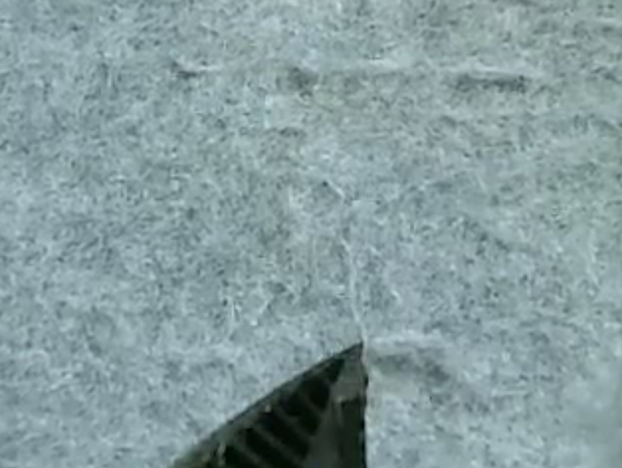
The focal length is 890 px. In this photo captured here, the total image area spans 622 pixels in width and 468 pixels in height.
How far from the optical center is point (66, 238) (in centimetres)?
19.1

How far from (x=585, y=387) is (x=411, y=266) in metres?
0.040

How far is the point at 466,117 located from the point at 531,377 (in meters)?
0.055

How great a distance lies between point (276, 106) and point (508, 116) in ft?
0.160

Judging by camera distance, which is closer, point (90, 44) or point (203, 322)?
point (203, 322)

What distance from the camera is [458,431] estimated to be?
16.1cm

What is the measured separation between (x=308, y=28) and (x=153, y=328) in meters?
0.071

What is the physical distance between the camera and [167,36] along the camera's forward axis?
20.3 cm

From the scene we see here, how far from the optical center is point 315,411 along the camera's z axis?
0.385 ft

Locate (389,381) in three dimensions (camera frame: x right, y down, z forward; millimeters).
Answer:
(15, 28, 166)

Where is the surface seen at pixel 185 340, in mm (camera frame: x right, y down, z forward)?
(-24, 21, 178)

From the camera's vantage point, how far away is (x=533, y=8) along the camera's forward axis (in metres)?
0.186

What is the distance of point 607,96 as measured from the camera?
0.176m

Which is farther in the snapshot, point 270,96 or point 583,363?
point 270,96

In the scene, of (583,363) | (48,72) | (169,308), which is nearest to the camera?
(583,363)

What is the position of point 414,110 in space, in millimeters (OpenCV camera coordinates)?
(21, -26, 184)

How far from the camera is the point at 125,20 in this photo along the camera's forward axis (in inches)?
8.12

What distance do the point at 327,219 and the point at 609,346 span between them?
0.060 metres

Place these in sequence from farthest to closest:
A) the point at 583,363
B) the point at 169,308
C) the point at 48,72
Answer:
the point at 48,72 → the point at 169,308 → the point at 583,363

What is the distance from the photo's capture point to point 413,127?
182mm

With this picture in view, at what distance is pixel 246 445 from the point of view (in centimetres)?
11.1

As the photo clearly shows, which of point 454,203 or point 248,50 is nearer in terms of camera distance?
point 454,203
